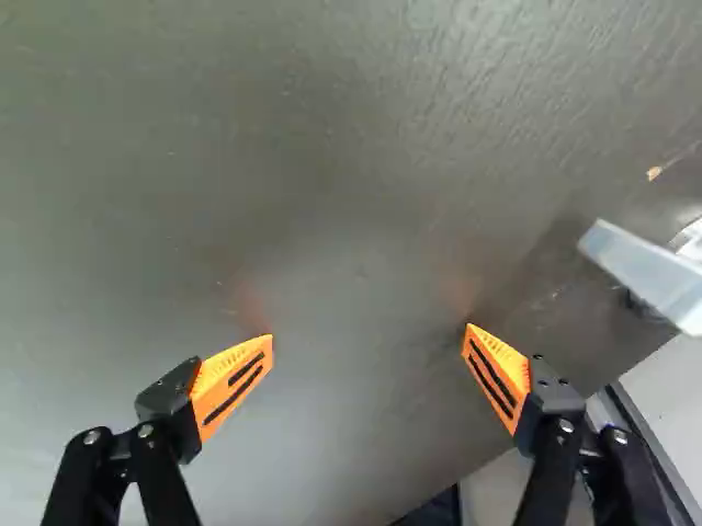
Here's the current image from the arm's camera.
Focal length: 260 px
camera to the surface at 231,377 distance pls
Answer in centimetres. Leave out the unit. 13.9
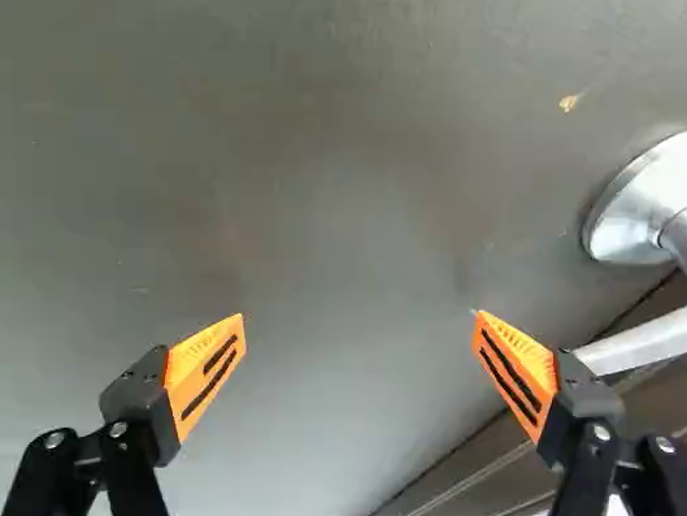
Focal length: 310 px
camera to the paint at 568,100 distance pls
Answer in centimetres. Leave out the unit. 12.2
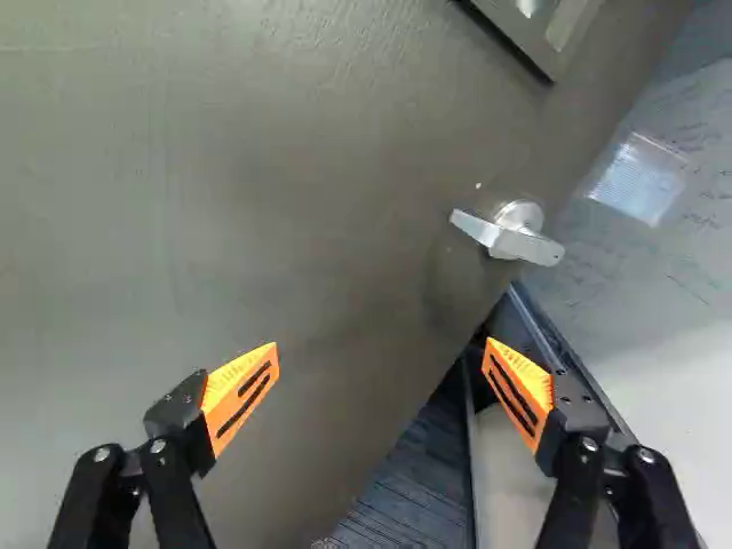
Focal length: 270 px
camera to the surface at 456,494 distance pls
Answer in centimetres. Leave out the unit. 112.1
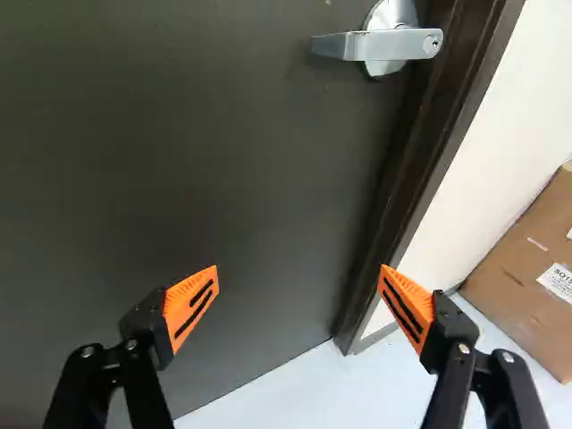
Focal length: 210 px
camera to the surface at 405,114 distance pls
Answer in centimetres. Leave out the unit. 33.3
